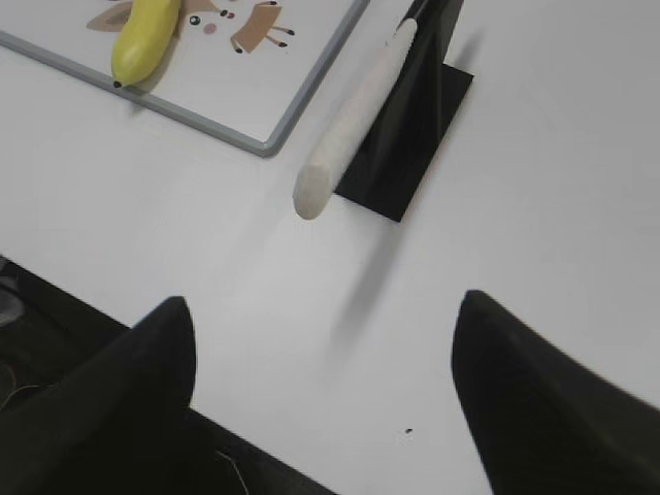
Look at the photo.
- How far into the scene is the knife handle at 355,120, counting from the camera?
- 0.251 meters.
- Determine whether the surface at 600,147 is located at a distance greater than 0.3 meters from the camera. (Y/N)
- Y
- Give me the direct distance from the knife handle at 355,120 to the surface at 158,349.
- Best guess: 0.179 meters.
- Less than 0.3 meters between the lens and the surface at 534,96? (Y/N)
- N
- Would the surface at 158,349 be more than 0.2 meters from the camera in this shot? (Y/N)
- N
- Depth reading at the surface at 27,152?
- 0.409 meters.
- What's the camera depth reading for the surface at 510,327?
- Somewhere near 0.099 meters.
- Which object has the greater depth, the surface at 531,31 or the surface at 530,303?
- The surface at 531,31 lies farther out.
